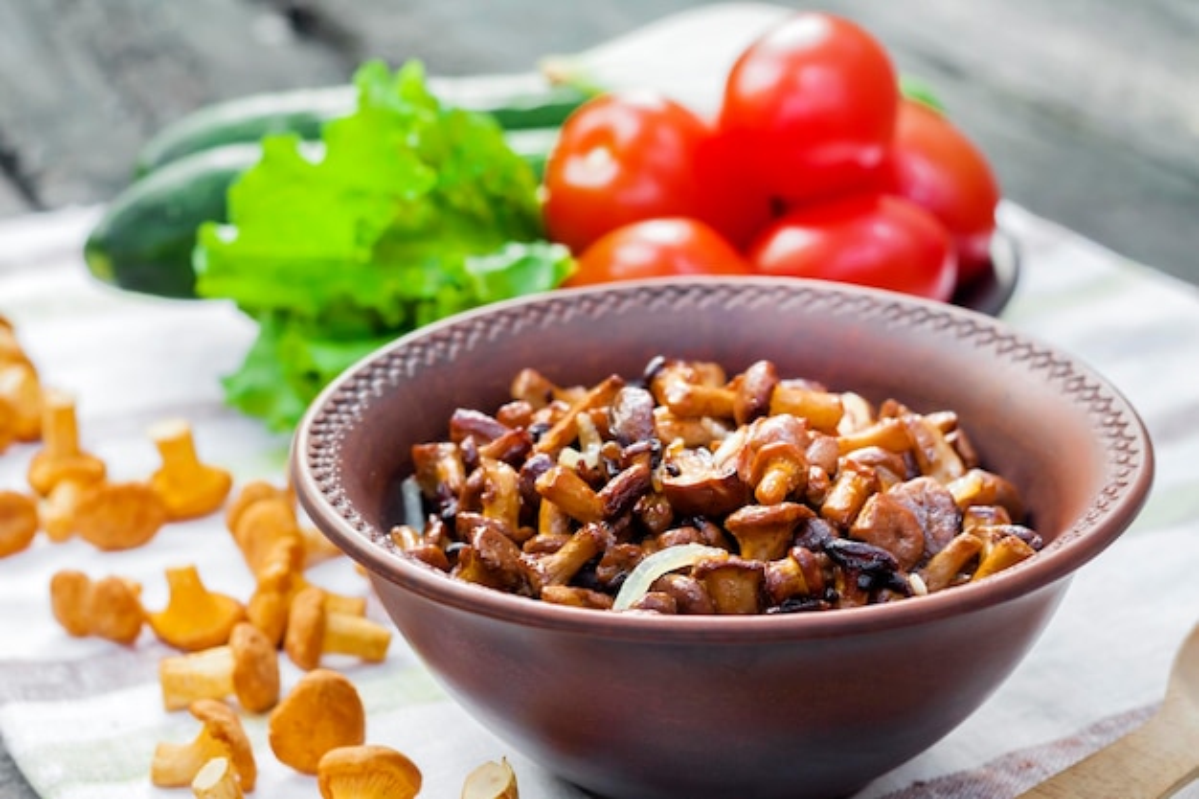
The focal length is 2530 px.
Going straight from the raw chanterelle mushroom at (225,673) to the green cucumber at (188,202) covers 23.1 centimetres.
At its longest, the raw chanterelle mushroom at (225,673) measures roughly 2.6 centimetres.
The physical width of the mushroom cap at (316,719) comes out to 2.1 centimetres.
Depth-wise, of the raw chanterelle mushroom at (225,673) and the red tomato at (633,169), the nearer is the raw chanterelle mushroom.
